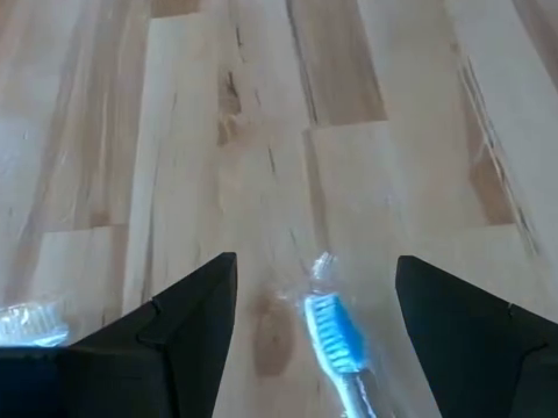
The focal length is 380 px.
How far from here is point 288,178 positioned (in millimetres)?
184

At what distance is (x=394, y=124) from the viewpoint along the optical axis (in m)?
0.191

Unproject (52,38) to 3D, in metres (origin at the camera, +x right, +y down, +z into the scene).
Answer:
(-0.147, -0.111, 0.244)

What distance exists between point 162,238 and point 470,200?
0.143 metres

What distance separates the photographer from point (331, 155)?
0.613 ft

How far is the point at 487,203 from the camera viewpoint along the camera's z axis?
6.63 inches

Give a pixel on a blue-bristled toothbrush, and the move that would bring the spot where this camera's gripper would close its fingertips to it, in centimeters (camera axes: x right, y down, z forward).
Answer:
(337, 340), offset (1.1, 2.9, 2.9)

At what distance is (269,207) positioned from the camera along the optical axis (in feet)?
0.582

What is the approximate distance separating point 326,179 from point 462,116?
0.256 ft

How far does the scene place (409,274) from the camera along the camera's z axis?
95mm

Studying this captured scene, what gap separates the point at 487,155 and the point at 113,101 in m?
0.202

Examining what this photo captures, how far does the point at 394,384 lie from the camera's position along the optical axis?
0.460ft

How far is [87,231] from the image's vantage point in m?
0.181

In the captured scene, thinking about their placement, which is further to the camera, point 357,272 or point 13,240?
point 13,240

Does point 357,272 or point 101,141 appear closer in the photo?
point 357,272

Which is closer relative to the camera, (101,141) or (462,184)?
(462,184)

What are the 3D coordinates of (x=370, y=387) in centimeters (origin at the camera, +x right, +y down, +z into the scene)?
(3.4, 6.7, 14.1)

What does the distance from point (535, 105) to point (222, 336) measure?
0.193 m
